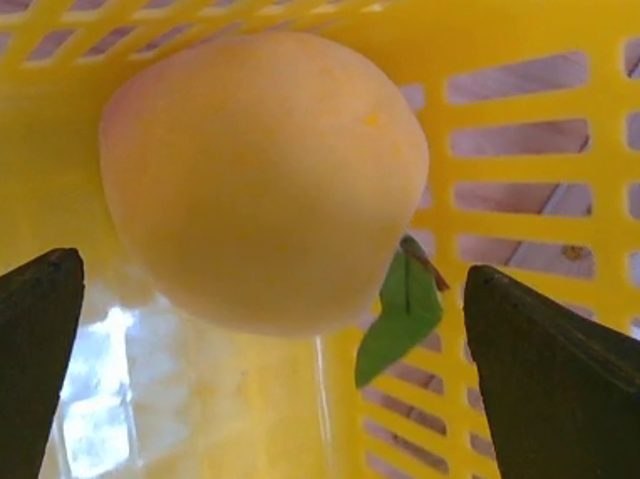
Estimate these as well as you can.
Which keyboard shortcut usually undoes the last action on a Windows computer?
Ctrl+Z

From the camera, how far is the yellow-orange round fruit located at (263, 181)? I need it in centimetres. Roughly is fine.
Approx. 15 centimetres.

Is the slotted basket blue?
No, it's yellow.

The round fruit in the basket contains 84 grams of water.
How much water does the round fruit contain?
84 grams

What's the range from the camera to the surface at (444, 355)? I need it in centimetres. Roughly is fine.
Approx. 20 centimetres.

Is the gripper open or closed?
The gripper is open, with its two dark fingers spread wide apart.

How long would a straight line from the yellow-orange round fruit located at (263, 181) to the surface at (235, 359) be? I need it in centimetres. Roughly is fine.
Approx. 10 centimetres.

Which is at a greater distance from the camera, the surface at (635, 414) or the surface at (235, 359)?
The surface at (235, 359).

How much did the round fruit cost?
Can't tell from the photo.

